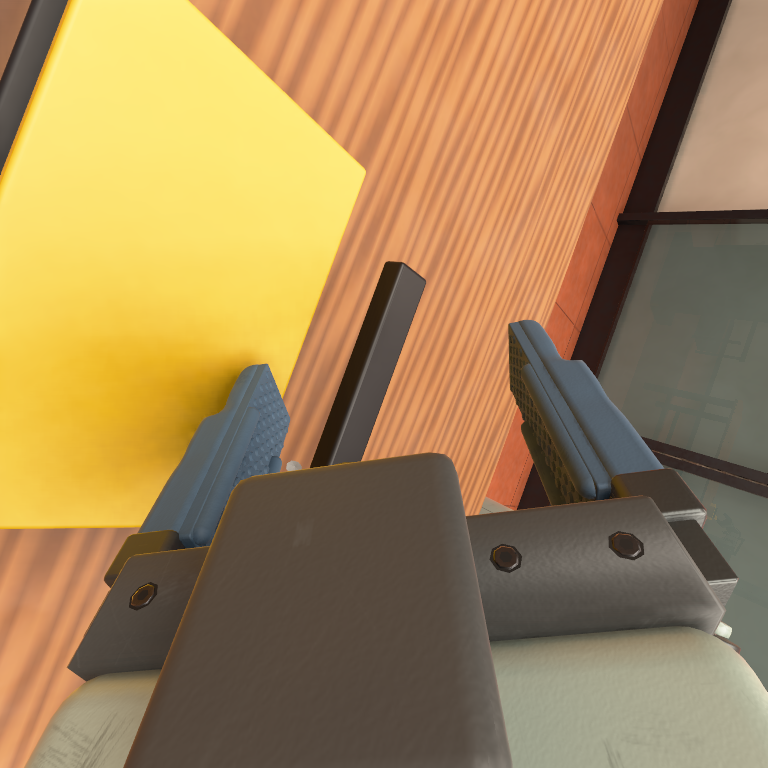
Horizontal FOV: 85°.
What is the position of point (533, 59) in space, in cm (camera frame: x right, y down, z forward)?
(11.5, -25.0, 32.1)

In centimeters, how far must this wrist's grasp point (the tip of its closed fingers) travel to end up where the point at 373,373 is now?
2.5

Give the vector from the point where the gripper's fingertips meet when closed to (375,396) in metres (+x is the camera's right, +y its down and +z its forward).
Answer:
(-0.006, 0.009, 0.029)

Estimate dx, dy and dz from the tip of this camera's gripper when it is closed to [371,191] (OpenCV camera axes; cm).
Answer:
(-1.0, -10.8, 8.4)

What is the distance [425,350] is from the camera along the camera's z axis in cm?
31.5

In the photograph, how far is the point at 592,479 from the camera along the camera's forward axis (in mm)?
86

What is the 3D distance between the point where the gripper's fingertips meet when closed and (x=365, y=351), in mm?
26

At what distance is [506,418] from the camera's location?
1.445 ft

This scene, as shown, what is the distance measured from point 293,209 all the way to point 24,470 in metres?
0.119

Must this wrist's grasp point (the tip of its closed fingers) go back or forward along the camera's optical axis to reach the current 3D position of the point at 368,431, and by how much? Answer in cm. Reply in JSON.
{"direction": "forward", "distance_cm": 3.1}

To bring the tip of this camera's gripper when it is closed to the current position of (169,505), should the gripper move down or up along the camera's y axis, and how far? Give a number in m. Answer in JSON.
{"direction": "down", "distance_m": 0.033}

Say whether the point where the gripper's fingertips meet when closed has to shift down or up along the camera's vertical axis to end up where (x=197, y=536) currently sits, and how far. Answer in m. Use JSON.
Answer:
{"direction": "down", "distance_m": 0.038}

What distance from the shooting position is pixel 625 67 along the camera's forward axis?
43.6 cm

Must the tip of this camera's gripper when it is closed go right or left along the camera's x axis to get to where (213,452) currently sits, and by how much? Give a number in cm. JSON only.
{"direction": "left", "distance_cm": 5.0}

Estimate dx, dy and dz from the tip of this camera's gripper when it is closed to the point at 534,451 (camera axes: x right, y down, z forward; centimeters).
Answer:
(4.3, 2.4, -3.3)

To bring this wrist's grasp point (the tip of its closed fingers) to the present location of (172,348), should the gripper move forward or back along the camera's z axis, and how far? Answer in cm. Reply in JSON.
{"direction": "back", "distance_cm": 2.0}

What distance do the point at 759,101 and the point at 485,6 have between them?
335.7 centimetres

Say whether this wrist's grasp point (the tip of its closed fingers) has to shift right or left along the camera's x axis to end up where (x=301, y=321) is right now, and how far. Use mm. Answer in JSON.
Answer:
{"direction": "left", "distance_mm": 36}

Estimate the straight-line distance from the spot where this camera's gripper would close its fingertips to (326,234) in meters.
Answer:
0.064

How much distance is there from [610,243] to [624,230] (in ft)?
0.376
